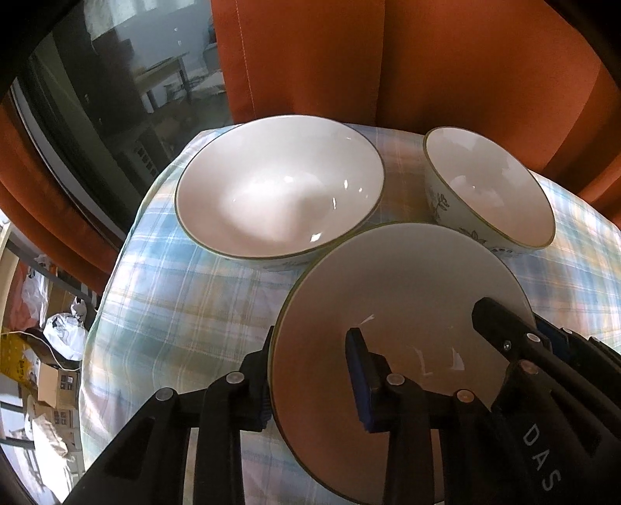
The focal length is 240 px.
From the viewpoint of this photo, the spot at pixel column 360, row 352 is 90 mm away.
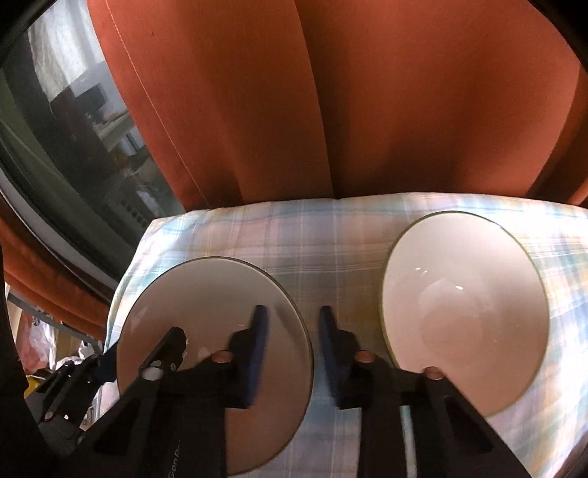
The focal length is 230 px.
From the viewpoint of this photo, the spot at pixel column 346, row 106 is 154 mm away.
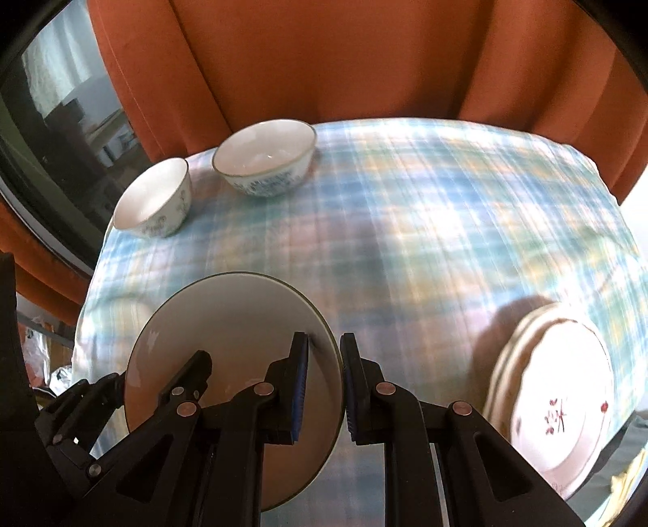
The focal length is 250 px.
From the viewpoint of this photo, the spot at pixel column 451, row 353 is 197 mm away.
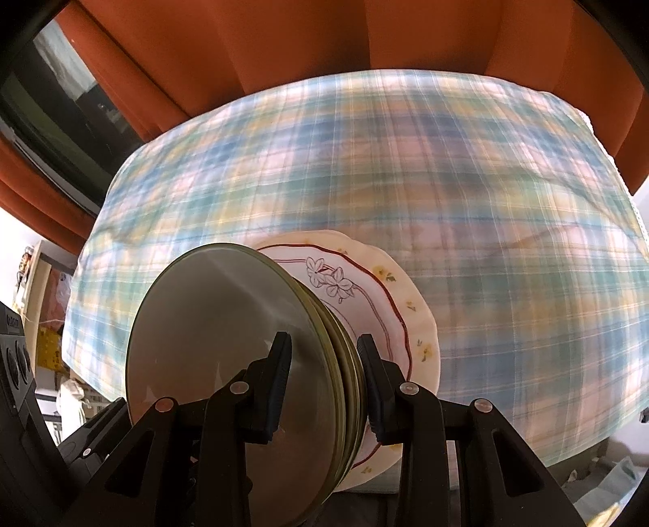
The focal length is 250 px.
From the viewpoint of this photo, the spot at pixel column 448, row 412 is 68 mm away.
